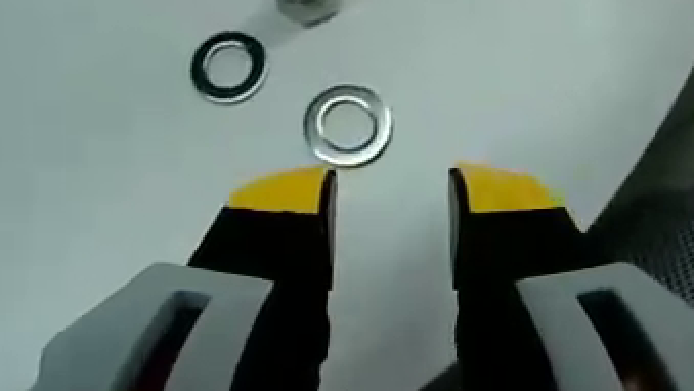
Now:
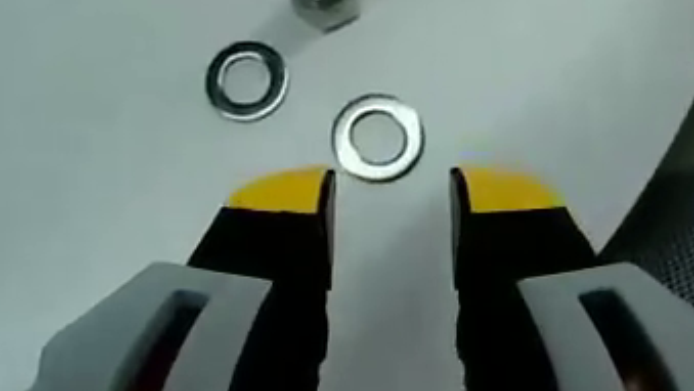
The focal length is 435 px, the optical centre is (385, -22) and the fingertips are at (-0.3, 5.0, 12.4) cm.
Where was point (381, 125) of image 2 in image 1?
[352, 114]
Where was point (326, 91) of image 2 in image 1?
[303, 80]
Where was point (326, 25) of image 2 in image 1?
[307, 20]
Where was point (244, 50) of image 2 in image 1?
[228, 39]
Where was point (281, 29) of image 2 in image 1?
[264, 22]
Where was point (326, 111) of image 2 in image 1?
[301, 99]
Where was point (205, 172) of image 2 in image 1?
[186, 151]
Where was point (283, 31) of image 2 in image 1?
[266, 24]
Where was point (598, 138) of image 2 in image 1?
[574, 143]
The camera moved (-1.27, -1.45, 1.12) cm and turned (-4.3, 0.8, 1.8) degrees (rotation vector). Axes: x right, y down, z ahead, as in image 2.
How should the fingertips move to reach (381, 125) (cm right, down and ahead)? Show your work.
Same point in image 1: (352, 114)
Lens distortion: small
With the camera's turn undone = (352, 114) rotated by (4.3, -0.8, -1.8) degrees = (350, 80)
Disparity in y = 80 - 125 = -45 px
Pixels from centre = 80 - (-22) = 102 px
Depth = (focal length * move down - pixels from centre * move ahead) / disparity = (435 * (-1.45) - 102 * 1.12) / (-45) = (-630.75 - 114.24) / (-45) = -744.99 / (-45) = 16.6 cm
Right of the camera: about -0.1 cm
Down from the camera: about 5.8 cm
From the fingertips = (right, down, depth) - fingertips = (-0.1, 5.8, 16.6) - (-0.3, 5.0, 12.4) = (0.2, 0.8, 4.2) cm
Would closing now pinch that exact spot? no
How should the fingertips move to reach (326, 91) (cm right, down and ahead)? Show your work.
Same point in image 1: (303, 80)
Lens distortion: small
With the camera's turn undone = (303, 80) rotated by (4.3, -0.8, -1.8) degrees = (301, 49)
Disparity in y = 49 - 91 = -42 px
Pixels from centre = 49 - (-22) = 71 px
Depth = (focal length * move down - pixels from centre * move ahead) / disparity = (435 * (-1.45) - 71 * 1.12) / (-42) = (-630.75 - 79.52) / (-42) = -710.27 / (-42) = 16.9 cm
Right of the camera: about -2.4 cm
Down from the camera: about 4.5 cm
From the fingertips = (right, down, depth) - fingertips = (-2.4, 4.5, 16.9) - (-0.3, 5.0, 12.4) = (-2.1, -0.5, 4.5) cm
Would closing now pinch that exact spot? no
